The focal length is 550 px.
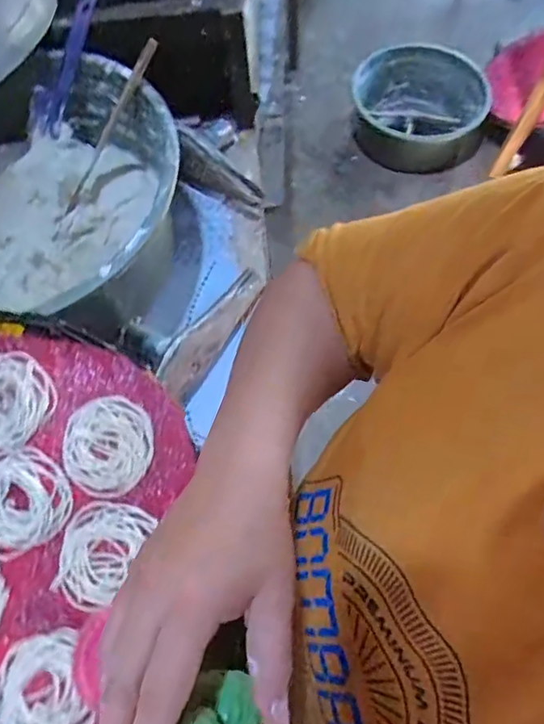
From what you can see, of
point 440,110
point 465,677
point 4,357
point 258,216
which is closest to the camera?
point 465,677

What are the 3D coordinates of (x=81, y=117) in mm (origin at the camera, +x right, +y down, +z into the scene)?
(-275, -352, 799)

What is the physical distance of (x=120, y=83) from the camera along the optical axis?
0.708 m

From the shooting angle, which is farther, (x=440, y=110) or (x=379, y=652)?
(x=440, y=110)

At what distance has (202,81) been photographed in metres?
0.831

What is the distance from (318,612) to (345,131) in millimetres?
1657

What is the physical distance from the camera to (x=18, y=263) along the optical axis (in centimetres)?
72.1

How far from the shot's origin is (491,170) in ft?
5.533

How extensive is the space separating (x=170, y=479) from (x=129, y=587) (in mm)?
167

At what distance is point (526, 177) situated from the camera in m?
0.259

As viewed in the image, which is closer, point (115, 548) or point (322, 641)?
point (322, 641)

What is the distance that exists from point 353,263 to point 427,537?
0.543 feet

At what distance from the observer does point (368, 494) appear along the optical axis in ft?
0.978

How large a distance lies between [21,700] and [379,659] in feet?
0.758

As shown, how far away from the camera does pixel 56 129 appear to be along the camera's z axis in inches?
29.60

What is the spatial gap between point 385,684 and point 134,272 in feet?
1.845

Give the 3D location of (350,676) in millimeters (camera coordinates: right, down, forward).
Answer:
(42, 167, 289)

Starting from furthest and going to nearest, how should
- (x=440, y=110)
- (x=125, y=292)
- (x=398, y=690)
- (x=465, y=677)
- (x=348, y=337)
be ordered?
(x=440, y=110) → (x=125, y=292) → (x=348, y=337) → (x=398, y=690) → (x=465, y=677)

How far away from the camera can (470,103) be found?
5.482ft

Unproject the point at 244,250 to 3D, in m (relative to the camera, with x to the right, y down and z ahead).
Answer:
(-0.039, -0.159, 0.789)

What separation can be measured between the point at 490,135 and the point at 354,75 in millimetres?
494

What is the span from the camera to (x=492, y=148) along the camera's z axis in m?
1.619
